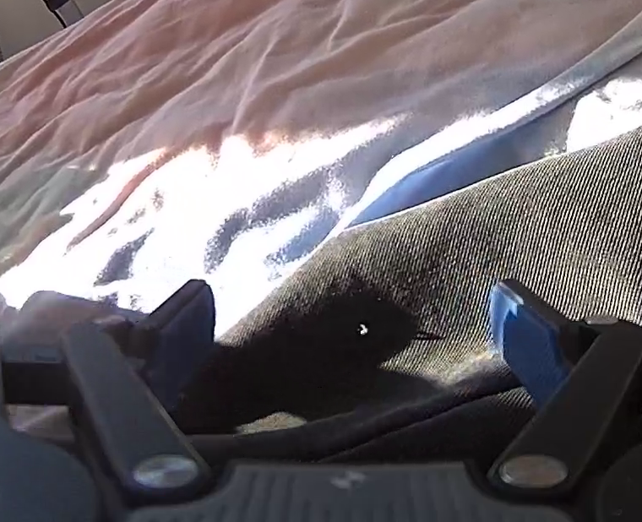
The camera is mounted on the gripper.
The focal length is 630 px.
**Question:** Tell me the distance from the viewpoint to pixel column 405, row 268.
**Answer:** 21.1 cm

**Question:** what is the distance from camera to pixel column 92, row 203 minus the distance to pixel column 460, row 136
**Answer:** 10.5 cm

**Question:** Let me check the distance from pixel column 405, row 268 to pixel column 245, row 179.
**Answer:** 15.3 cm

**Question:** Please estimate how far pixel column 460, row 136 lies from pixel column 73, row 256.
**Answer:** 23.5 cm

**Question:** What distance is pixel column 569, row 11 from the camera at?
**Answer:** 32.3 cm

